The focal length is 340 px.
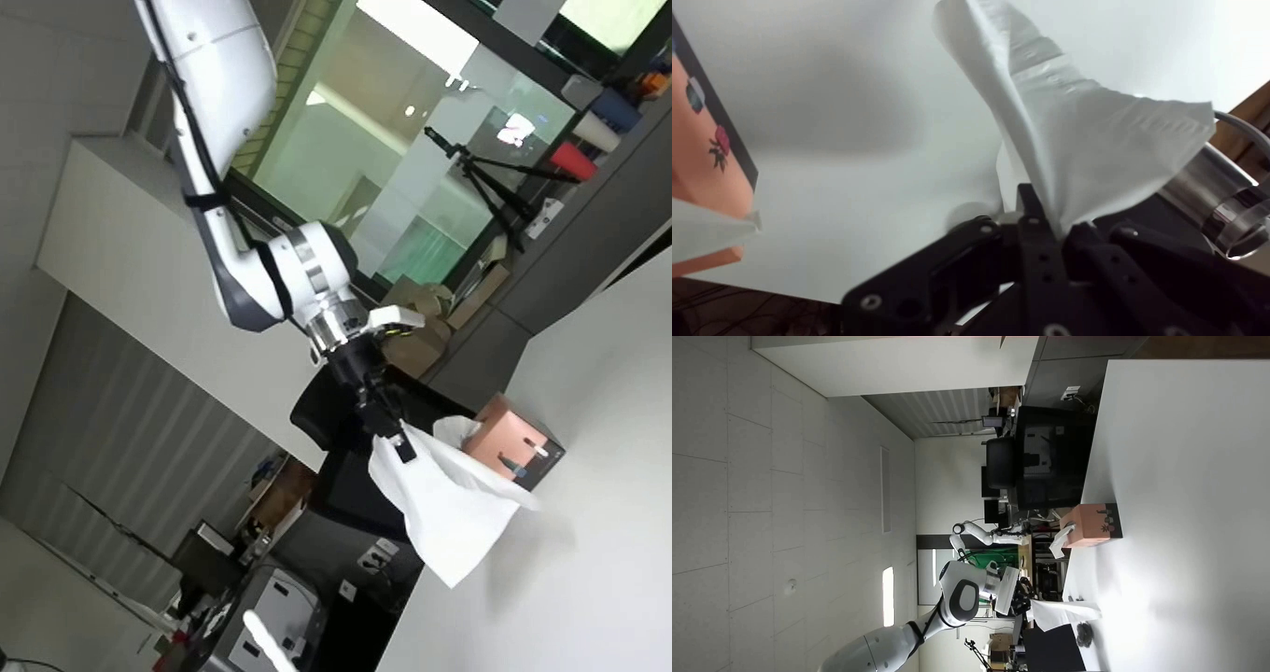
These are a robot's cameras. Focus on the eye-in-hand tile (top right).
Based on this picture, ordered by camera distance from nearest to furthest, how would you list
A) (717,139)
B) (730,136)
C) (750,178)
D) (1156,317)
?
(1156,317) → (717,139) → (730,136) → (750,178)

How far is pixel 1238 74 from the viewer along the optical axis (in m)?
0.542

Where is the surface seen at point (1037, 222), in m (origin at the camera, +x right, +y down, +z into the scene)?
(0.024, 0.020, 0.127)

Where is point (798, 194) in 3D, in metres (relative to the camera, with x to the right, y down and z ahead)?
(-0.213, 0.031, 0.420)

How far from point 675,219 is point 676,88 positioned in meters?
0.110

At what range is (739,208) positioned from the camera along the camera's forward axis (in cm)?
30.7

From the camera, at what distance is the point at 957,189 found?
19.88 inches

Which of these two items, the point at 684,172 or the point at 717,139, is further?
the point at 717,139

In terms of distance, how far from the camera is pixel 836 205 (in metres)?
0.449

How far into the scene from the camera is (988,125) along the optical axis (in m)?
0.444

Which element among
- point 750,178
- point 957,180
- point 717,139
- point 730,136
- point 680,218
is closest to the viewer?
point 680,218

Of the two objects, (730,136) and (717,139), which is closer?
(717,139)

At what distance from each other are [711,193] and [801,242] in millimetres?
223

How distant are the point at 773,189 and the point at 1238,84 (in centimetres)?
70.2

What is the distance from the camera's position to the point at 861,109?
0.375 m

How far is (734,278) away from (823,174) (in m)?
0.212

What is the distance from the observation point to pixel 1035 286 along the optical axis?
0.085m

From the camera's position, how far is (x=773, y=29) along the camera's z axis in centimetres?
30.2

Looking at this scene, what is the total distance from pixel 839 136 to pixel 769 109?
0.236 feet

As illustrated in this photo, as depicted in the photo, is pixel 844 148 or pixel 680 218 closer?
pixel 680 218

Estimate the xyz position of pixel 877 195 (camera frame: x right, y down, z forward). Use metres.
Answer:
(-0.129, 0.035, 0.461)

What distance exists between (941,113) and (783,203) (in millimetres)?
224

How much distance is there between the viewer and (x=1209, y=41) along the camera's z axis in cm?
47.7
